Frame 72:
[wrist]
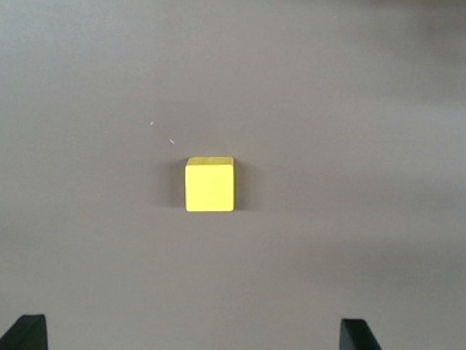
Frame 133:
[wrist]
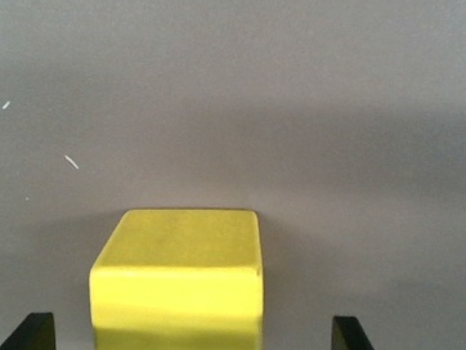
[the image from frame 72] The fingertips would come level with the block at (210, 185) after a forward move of thirty-five centimetres.
